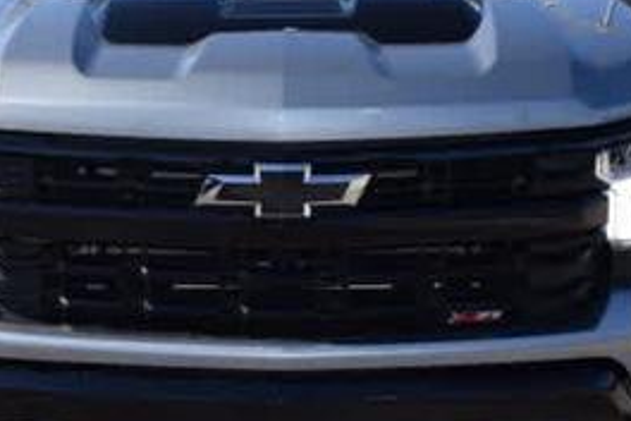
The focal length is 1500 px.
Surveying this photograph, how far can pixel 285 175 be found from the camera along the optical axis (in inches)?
120

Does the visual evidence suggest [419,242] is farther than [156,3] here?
No

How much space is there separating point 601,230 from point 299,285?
655 mm

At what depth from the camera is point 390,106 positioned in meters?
3.09

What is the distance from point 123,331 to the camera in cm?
312

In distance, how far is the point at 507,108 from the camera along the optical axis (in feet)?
10.3

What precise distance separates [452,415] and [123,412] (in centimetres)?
67

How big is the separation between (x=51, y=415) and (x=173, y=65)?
79 centimetres

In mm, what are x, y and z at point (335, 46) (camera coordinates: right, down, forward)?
(44, -360, 3295)

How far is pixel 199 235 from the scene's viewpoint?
10.0ft

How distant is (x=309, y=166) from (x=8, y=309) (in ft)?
2.36

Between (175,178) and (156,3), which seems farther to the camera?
(156,3)

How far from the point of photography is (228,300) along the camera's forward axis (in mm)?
3107

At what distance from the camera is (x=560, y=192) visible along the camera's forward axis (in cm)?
316

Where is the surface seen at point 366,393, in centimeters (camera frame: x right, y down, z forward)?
(10, 37, 305)

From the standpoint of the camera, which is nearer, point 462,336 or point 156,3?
point 462,336

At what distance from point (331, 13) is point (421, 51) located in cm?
33

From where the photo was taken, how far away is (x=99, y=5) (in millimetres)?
3728

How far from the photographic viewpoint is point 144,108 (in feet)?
10.1

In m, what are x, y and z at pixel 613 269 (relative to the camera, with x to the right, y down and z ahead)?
(0.63, 0.12, 3.21)

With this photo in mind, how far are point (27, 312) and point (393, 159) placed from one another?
2.75ft
